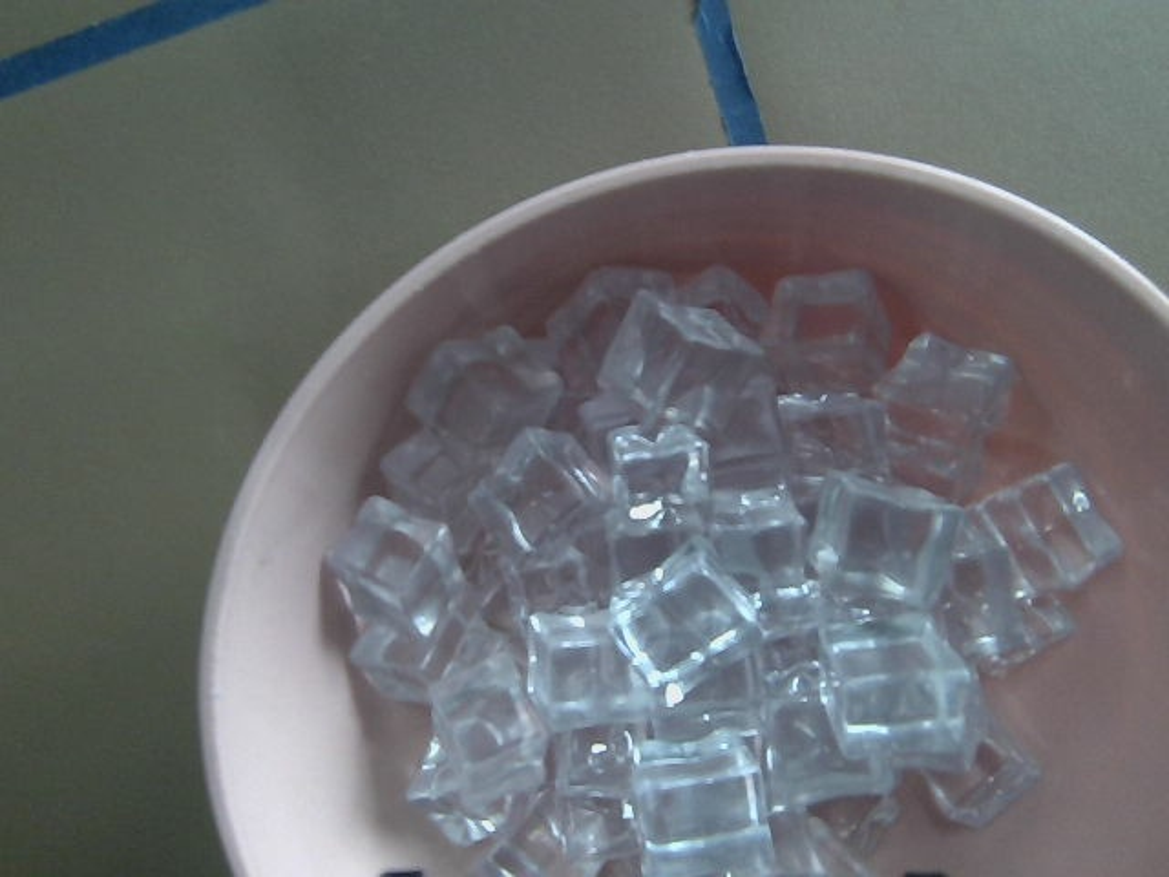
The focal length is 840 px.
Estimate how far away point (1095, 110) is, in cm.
22.9
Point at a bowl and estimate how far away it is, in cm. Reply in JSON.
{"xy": [311, 757], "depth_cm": 17.9}
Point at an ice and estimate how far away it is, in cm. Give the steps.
Pixel: (826, 337)
Opposite edges: (764, 335), (888, 330)
Span in the image = sqrt((888 - 764)^2 + (335 - 330)^2) = 124 px
Physical span: about 2.9 cm
Distance = focal length * physical span / span in the image = 840 * 2.9 / 124 = 19.6 cm
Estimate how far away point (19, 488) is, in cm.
25.2
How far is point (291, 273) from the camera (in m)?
0.242
